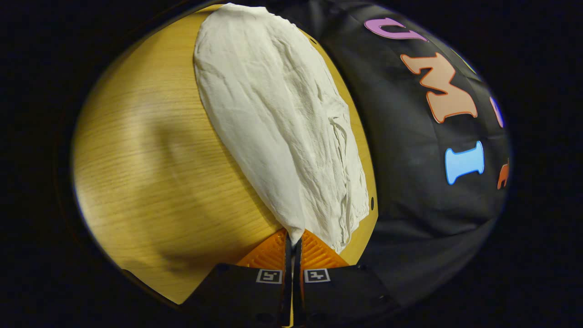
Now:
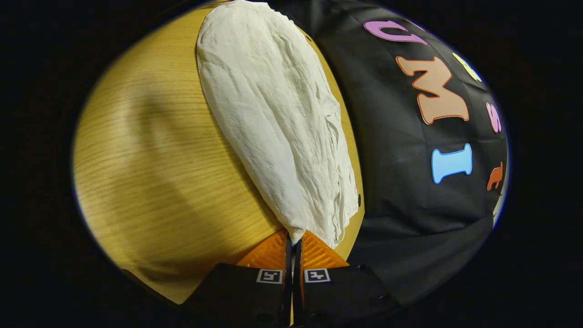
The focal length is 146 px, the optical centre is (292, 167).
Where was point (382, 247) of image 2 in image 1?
[395, 251]
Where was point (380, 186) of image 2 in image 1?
[394, 188]
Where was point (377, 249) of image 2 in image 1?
[390, 253]
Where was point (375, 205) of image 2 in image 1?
[389, 208]
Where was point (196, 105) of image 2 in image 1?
[198, 110]
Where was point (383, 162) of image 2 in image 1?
[396, 164]
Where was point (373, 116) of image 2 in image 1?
[384, 117]
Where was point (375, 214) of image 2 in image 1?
[388, 217]
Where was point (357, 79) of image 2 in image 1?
[365, 79]
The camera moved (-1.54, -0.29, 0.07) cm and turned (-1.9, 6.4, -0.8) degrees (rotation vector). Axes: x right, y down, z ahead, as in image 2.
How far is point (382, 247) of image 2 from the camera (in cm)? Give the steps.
Match in image 1: (395, 251)
Lens distortion: too large to triangulate
Estimated depth ~ 58.9 cm
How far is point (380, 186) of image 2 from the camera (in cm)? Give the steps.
Match in image 1: (394, 188)
Lens distortion: too large to triangulate
Estimated depth ~ 60.0 cm
